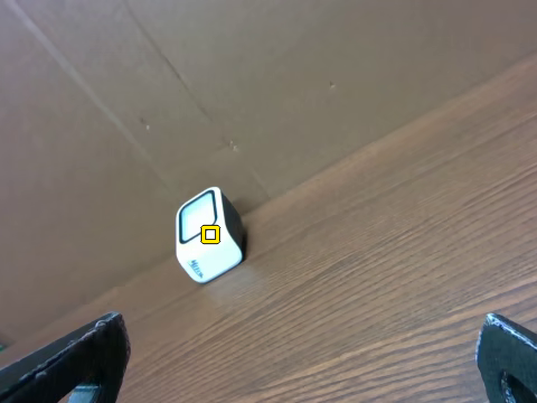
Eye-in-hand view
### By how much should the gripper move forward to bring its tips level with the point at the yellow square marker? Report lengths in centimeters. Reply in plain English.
Roughly 37.9 centimeters ahead of the tips.

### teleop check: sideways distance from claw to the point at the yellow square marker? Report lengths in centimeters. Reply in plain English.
13.3 centimeters left, approximately.

